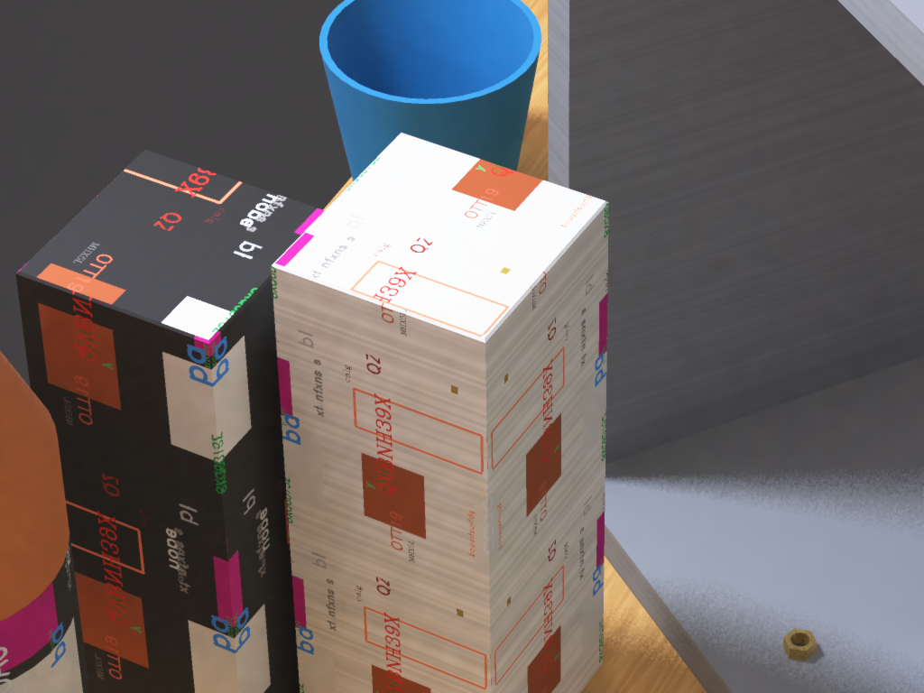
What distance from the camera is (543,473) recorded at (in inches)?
41.65

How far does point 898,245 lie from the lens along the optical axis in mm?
1217

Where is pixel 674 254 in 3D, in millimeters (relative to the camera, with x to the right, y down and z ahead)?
(72, -31, 1170)

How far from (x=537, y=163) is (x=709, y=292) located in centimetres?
20.3

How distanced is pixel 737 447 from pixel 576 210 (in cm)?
21.6

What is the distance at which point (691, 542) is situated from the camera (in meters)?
1.185

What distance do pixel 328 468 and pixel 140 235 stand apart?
92 mm

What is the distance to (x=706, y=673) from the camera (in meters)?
1.147

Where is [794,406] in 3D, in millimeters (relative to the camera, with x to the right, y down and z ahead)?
(119, 22, 1239)

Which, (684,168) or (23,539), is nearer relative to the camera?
(23,539)

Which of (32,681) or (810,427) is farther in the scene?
(810,427)

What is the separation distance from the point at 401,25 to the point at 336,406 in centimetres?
33.9

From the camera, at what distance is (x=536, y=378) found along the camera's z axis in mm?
1028

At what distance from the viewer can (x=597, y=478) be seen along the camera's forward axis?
110.1 cm

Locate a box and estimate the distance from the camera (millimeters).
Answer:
(170,427), 1047 millimeters

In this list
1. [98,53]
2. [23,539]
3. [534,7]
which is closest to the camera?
[23,539]

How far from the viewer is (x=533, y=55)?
129.6 cm

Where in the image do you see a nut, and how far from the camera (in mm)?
(801, 639), 1146 mm

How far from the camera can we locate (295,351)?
1.031 m
